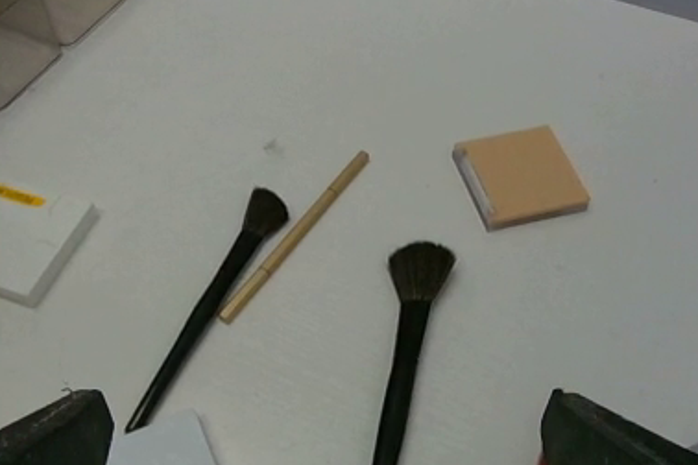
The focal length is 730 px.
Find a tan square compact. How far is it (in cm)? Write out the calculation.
Location: (521, 176)
Edge pixels: (467, 188), (573, 165)
Span in pixels = sqrt((573 - 467)^2 + (188 - 165)^2) = 108 px
Physical span ≈ 7.0 cm
Distance = focal length * physical span / span in pixels = 730 * 7.0 / 108 = 47.3 cm
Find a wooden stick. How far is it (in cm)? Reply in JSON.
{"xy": [294, 235], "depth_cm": 44.5}
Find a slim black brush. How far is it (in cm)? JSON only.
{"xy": [207, 310], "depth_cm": 41.5}
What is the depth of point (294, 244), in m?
0.45
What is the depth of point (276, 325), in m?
0.42
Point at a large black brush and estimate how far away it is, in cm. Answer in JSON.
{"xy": [399, 401], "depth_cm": 37.7}
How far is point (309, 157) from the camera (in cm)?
48.5
